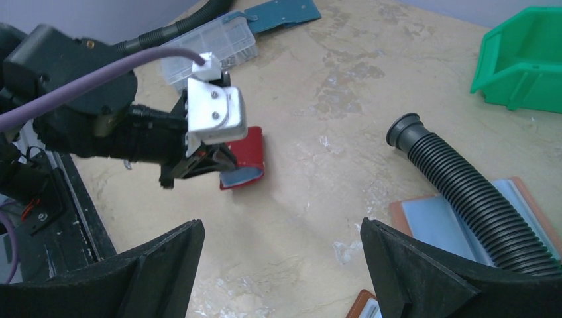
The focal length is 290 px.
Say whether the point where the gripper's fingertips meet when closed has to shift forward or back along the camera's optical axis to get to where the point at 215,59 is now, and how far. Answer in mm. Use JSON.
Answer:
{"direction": "forward", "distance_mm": 99}

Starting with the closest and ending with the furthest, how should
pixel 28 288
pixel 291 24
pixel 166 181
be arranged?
pixel 28 288, pixel 166 181, pixel 291 24

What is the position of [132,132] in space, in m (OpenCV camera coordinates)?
(-0.142, -0.027, 0.264)

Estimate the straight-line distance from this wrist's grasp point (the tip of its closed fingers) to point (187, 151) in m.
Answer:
0.16

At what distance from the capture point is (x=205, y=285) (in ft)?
1.28

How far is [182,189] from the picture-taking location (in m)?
0.48

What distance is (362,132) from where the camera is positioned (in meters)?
0.45

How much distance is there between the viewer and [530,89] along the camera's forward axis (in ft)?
1.20

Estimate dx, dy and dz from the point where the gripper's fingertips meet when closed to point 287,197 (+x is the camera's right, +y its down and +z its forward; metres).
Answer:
(0.004, 0.016, 0.279)

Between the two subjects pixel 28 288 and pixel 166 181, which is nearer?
pixel 28 288

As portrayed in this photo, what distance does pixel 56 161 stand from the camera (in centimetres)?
59.8

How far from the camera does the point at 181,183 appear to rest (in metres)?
0.49

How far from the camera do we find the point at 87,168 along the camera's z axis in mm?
571

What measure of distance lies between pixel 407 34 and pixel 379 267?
0.54m

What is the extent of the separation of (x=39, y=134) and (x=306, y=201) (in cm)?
30.6

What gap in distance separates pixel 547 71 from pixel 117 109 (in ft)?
1.49

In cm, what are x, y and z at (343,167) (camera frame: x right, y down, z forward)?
(8.5, 0.8, 42.6)

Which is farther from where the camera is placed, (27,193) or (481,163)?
(27,193)

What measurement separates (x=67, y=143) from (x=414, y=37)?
55.2cm

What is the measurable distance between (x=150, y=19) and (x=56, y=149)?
67.6 cm

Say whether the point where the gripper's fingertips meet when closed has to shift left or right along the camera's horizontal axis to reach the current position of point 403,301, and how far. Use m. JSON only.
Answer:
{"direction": "right", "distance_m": 0.042}

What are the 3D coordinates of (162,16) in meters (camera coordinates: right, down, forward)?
(-0.344, -0.404, 0.794)

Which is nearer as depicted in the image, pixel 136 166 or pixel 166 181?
pixel 166 181

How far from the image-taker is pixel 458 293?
0.07m

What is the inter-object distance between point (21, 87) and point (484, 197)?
16.03 inches

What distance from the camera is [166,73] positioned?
604 millimetres

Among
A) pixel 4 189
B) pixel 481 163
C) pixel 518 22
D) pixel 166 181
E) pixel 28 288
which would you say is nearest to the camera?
pixel 28 288
